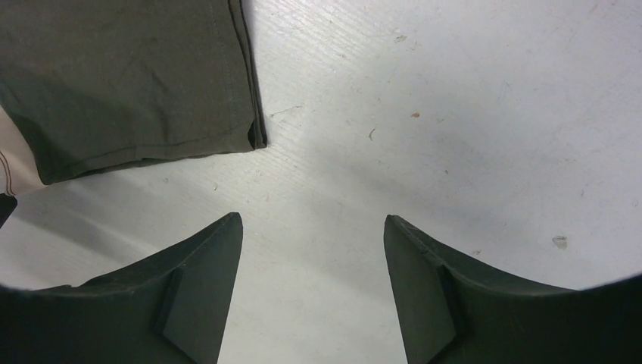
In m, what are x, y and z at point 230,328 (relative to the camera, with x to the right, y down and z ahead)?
(-0.075, 0.125, 0.278)

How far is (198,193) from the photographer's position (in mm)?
240

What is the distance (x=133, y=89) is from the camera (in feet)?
0.71

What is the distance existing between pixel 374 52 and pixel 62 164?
9.24 inches

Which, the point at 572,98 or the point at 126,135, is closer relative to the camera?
the point at 572,98

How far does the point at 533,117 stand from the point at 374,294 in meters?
0.16

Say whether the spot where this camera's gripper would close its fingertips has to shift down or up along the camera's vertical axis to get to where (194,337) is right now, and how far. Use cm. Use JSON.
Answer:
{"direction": "down", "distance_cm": 2.5}

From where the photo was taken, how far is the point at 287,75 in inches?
8.10

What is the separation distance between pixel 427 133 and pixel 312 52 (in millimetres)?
87

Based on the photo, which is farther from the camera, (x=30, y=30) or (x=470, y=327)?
(x=30, y=30)

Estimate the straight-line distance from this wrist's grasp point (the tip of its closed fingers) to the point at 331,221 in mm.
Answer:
86

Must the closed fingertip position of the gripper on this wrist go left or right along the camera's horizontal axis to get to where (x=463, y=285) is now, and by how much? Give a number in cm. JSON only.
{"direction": "right", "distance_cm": 3.4}

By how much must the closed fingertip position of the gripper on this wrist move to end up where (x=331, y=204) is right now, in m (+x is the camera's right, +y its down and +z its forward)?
(0.012, -0.002, 0.081)

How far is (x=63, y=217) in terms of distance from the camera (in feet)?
0.86

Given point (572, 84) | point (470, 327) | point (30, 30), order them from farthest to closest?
point (30, 30) > point (572, 84) > point (470, 327)

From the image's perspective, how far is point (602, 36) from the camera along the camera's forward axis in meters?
0.18

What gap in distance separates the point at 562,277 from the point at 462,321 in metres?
0.21

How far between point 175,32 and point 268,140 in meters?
0.09

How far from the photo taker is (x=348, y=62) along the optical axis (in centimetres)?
19.9

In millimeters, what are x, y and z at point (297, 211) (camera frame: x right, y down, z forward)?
(-15, 21, 235)

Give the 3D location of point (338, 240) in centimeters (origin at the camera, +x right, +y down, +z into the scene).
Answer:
(1.5, 4.3, 23.8)

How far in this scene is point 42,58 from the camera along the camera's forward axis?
8.50 inches

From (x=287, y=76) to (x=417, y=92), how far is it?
0.08 m

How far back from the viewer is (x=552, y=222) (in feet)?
0.70

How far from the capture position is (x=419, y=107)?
0.20m

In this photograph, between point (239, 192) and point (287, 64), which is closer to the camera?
point (287, 64)

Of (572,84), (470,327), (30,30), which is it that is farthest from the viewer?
(30,30)
